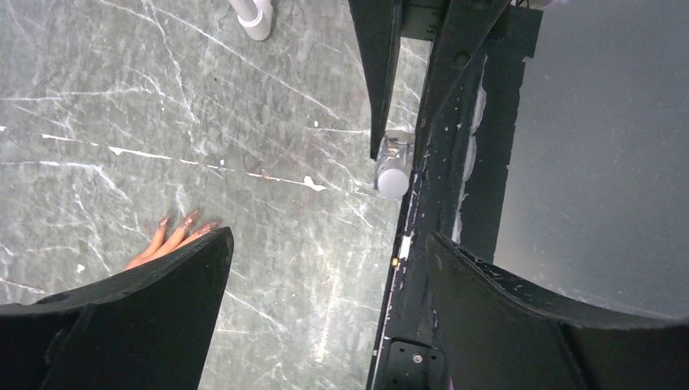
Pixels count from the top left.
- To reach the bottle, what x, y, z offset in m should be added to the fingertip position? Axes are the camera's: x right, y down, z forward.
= (0.036, -0.042, 0.052)
